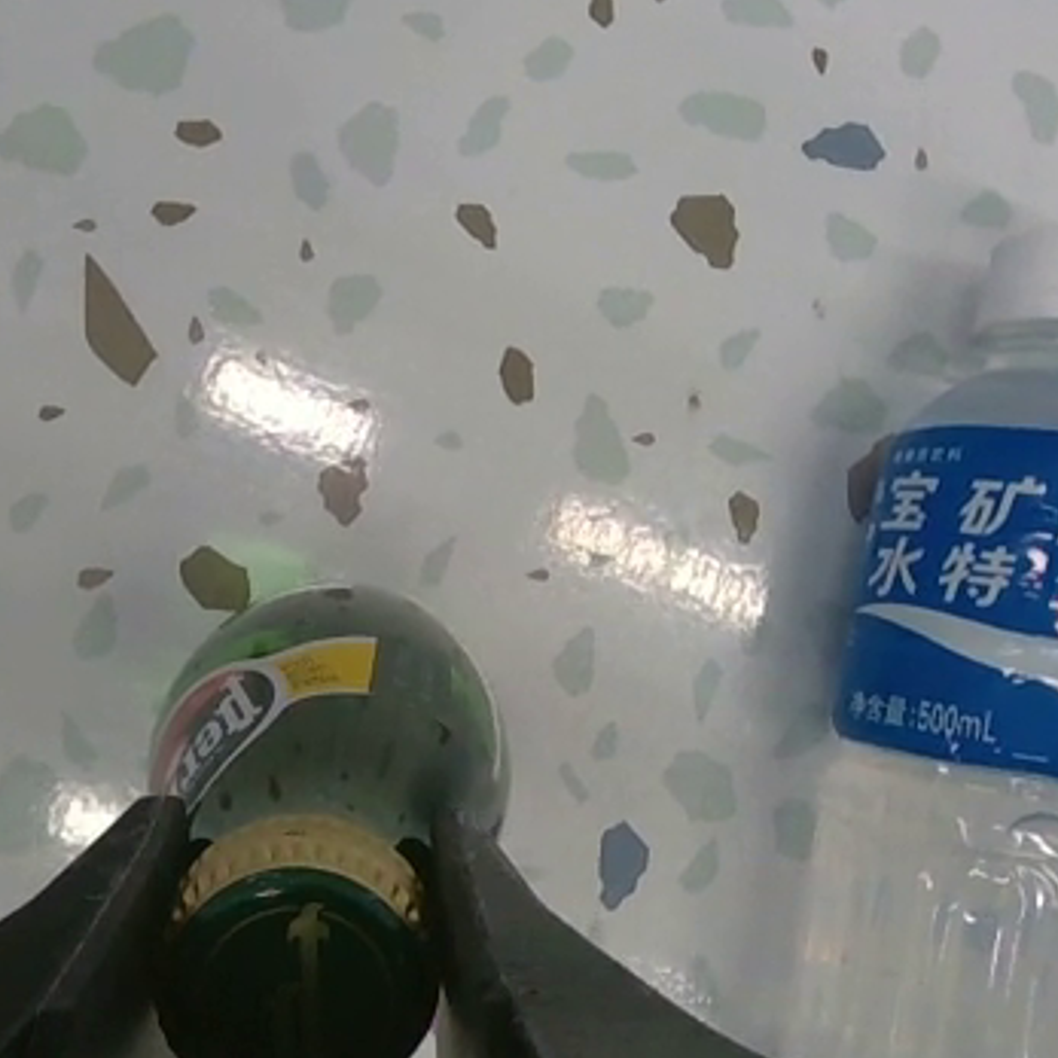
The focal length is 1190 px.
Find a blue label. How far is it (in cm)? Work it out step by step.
Position in the image: (1029, 565)
Edge pixels: (997, 766), (1045, 431)
Span in pixels = sqrt((1045 - 997)^2 + (766 - 431)^2) = 338 px
Physical span ≈ 6.7 cm
Distance = focal length * physical span / span in pixels = 1190 * 6.7 / 338 = 23.6 cm
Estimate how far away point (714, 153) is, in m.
0.29
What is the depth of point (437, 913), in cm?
11.9
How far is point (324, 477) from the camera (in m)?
0.29
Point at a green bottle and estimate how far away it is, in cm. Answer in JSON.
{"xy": [330, 724], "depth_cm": 16.2}
